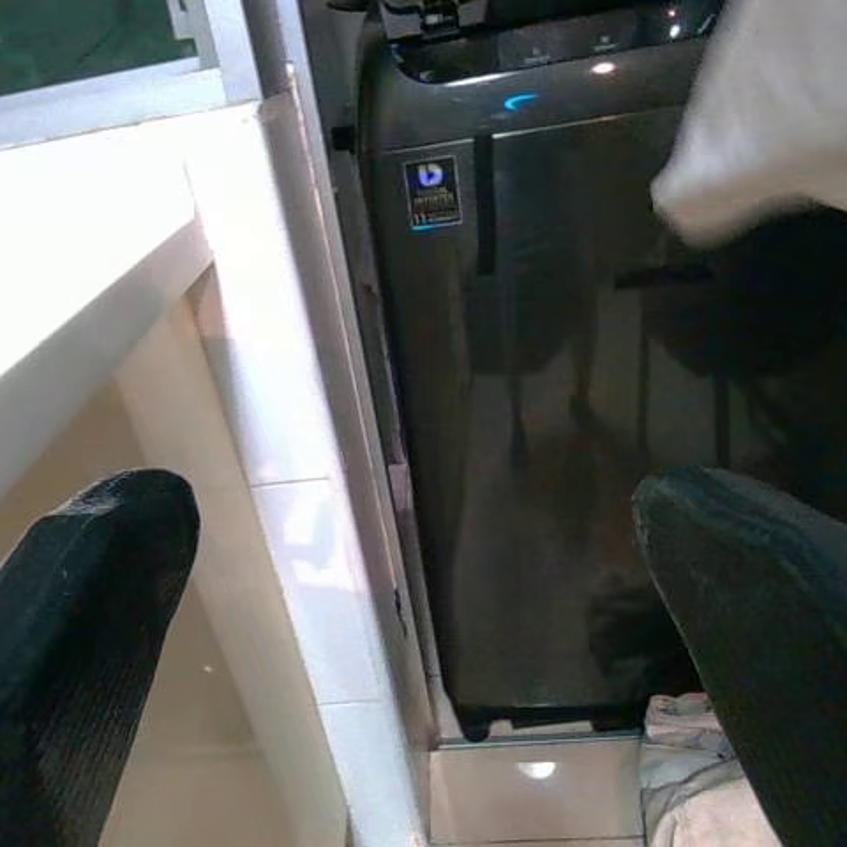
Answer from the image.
Question: Grasp planning: width of the small label seen at column 431, row 180?
Answer: 0.044 m

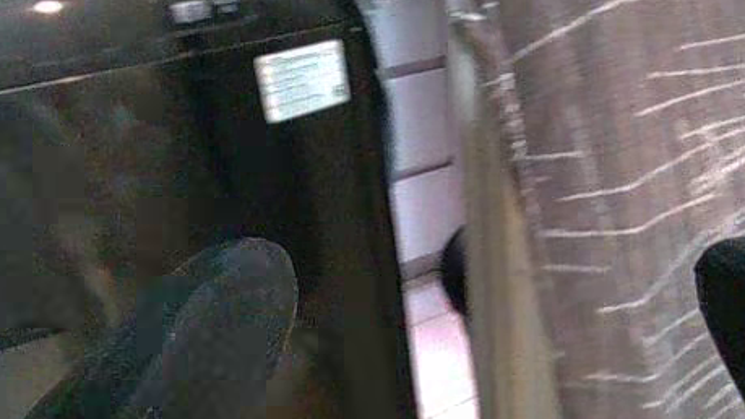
Question: Grasp planning: width of the white label seen at column 302, row 80?
Answer: 0.046 m

